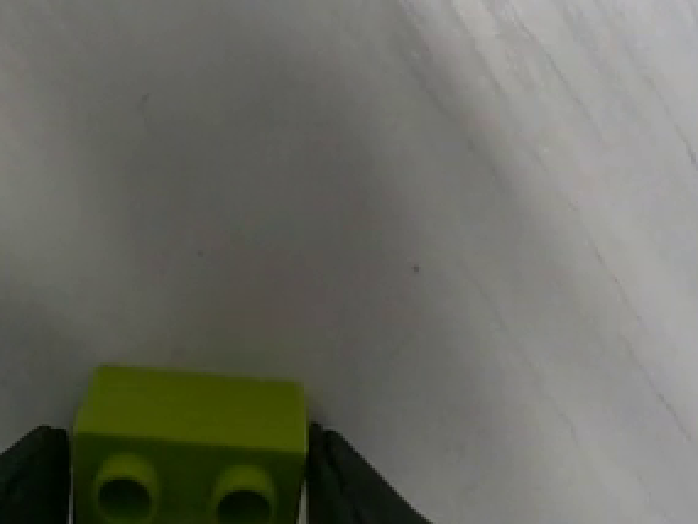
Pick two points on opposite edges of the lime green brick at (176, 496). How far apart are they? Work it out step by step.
Real size ≈ 3.1 cm
Opposite edges: (73, 487), (298, 508)
Apparent size = √((298 − 73)² + (508 − 487)²) = 226 px
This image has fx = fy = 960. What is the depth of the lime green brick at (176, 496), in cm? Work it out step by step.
Distance from the camera = focal length × real size ÷ apparent size = 960 × 3.1 ÷ 226 = 13.2 cm
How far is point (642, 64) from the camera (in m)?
0.122
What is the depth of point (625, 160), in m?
0.128
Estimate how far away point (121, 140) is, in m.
0.129
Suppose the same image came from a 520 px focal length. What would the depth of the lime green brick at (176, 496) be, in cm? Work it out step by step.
Distance from the camera = focal length × real size ÷ apparent size = 520 × 3.1 ÷ 226 = 7.1 cm
